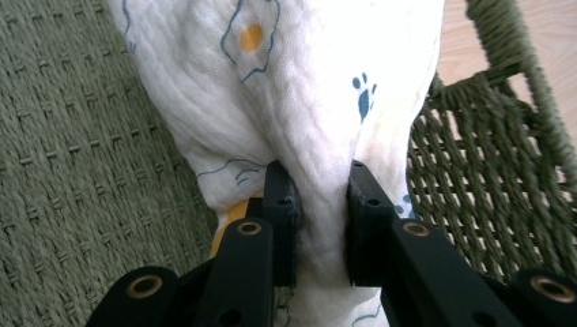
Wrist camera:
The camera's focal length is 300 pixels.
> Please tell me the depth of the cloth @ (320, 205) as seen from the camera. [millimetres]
85 mm
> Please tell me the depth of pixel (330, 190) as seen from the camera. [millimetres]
85 mm
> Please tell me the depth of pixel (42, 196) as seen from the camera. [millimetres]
147 mm
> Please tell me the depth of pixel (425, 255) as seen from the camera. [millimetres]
62 mm
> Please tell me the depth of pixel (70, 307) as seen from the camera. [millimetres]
145 mm
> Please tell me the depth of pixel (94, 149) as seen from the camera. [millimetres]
160 mm
